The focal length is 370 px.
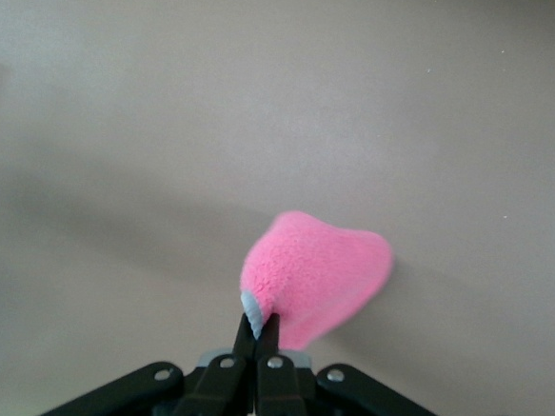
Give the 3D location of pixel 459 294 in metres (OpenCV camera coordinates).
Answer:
(0.227, 0.108, 0.453)

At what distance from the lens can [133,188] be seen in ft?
1.788

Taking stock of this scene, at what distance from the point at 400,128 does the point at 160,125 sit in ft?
1.109

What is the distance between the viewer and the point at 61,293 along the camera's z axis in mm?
564

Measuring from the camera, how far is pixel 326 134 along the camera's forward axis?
49.2 centimetres

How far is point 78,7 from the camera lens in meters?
0.575

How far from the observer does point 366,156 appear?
1.577 ft

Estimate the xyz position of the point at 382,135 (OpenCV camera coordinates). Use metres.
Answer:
(0.137, -0.095, 0.478)

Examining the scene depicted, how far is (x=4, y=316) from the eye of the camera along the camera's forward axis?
0.583 meters

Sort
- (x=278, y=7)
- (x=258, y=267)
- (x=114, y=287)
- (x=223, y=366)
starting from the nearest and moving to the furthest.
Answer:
(x=223, y=366)
(x=258, y=267)
(x=278, y=7)
(x=114, y=287)

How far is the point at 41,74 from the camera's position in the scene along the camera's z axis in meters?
0.583

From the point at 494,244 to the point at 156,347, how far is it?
0.474 meters

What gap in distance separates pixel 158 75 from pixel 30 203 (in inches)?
11.14

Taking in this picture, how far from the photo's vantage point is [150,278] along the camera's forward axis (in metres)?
0.535

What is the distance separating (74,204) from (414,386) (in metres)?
0.542

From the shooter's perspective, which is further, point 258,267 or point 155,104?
point 155,104

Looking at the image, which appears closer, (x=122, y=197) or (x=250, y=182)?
(x=250, y=182)

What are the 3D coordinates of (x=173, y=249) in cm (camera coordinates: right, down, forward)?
(-14.8, 6.0, 53.0)

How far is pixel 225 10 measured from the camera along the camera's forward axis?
527 mm

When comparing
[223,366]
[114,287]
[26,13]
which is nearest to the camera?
[223,366]

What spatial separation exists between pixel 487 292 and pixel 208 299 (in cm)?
36.4

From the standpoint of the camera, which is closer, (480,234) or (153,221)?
(480,234)

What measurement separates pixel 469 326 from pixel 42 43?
749 millimetres
